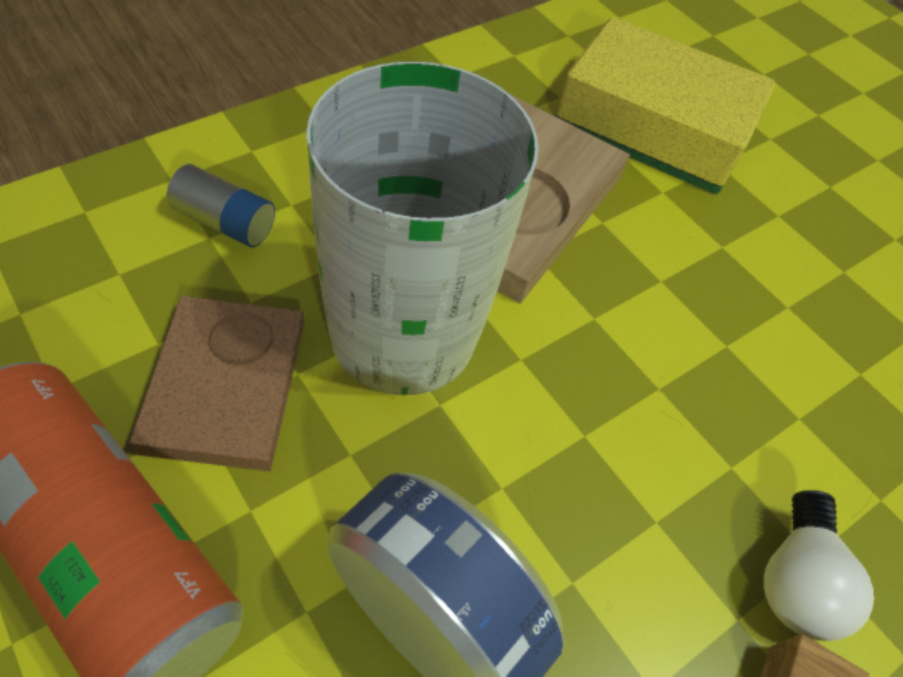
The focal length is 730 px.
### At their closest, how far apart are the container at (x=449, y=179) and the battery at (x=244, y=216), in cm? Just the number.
5

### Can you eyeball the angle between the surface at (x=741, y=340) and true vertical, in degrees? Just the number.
90

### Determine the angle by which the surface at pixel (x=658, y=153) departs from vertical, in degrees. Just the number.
3

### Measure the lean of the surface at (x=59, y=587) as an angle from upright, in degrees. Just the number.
55

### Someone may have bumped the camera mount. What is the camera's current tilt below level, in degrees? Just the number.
56

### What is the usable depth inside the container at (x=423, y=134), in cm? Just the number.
12

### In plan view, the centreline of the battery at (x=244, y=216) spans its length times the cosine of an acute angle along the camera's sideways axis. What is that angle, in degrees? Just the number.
27

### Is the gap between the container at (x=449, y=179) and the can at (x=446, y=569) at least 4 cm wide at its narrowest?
Yes

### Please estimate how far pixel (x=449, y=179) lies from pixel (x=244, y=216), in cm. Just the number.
11

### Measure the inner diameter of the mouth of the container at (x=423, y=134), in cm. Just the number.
8

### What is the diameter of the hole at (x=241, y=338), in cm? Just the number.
3

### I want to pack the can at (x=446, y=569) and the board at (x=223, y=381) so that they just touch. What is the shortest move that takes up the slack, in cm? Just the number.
5

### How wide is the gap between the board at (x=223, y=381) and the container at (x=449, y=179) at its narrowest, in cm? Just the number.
1

